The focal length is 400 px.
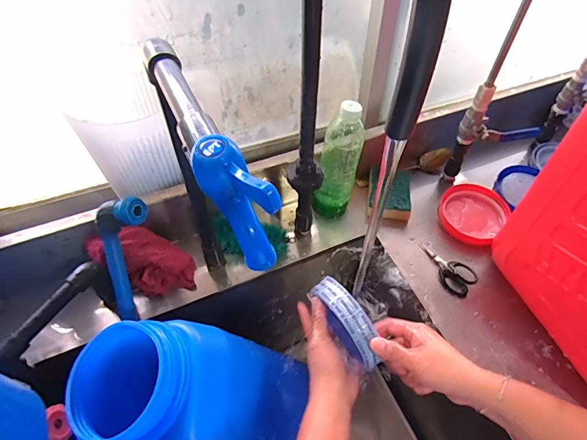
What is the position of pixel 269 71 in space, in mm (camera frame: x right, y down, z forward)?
(-37, -246, 663)

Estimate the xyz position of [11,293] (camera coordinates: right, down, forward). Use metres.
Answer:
(-0.398, 0.104, 0.616)

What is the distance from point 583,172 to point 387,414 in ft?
2.026

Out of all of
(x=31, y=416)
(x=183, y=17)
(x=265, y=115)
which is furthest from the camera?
(x=265, y=115)

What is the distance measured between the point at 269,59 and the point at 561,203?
1.552 feet

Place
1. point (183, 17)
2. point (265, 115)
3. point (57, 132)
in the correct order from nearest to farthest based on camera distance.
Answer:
point (183, 17) → point (57, 132) → point (265, 115)

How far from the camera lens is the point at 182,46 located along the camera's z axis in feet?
1.906

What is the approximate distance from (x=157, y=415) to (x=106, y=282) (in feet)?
0.738

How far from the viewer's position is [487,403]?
15.39 inches

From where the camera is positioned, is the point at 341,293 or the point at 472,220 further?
the point at 472,220

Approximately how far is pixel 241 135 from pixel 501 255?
0.487 m

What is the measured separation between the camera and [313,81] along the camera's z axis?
1.443 ft

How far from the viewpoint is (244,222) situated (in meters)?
0.251

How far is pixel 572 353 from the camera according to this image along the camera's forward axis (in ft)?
1.631

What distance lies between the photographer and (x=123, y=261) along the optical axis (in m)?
0.559

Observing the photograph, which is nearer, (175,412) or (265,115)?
(175,412)

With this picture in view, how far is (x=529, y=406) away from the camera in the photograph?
14.45 inches

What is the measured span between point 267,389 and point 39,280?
0.370 metres

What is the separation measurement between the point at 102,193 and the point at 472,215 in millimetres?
646

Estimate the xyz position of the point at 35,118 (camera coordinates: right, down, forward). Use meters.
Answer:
(-0.369, -0.148, 0.618)

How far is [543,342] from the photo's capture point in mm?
548

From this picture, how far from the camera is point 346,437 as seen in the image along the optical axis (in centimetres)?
40.6
